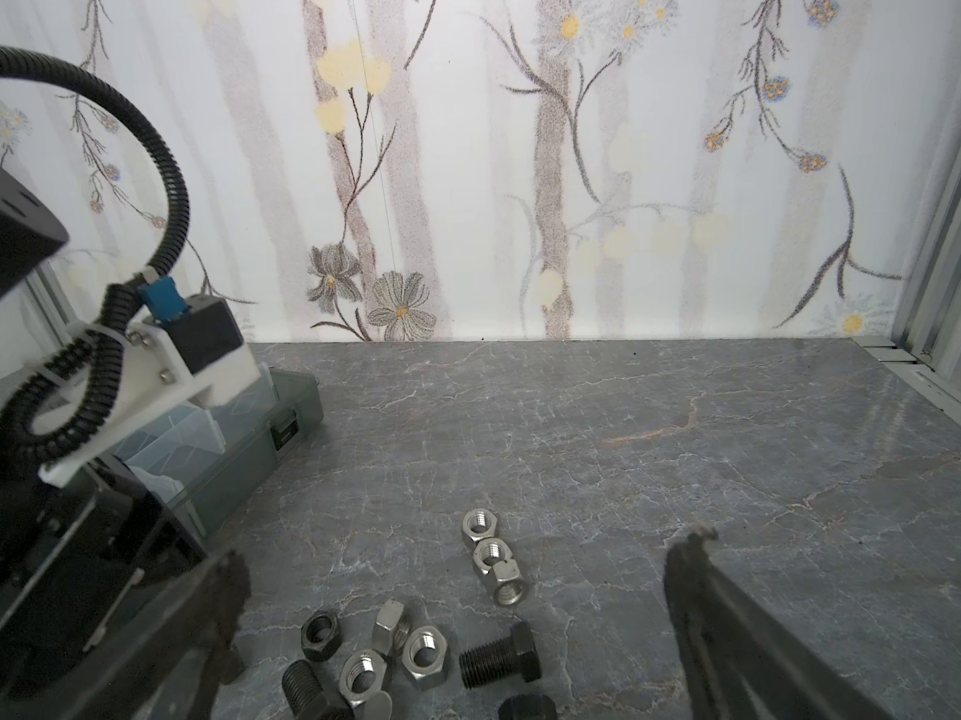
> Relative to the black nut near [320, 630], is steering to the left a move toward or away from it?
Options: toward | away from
toward
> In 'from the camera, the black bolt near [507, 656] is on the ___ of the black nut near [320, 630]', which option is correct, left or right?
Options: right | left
right
